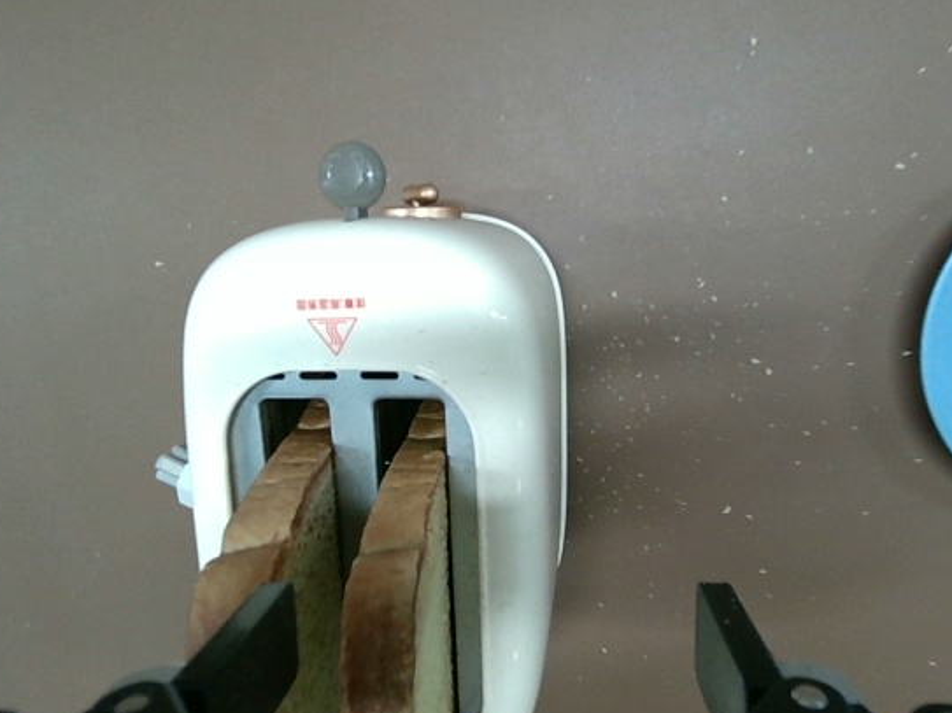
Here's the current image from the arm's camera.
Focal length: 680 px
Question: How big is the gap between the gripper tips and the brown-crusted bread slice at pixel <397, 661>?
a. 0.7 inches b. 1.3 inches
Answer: b

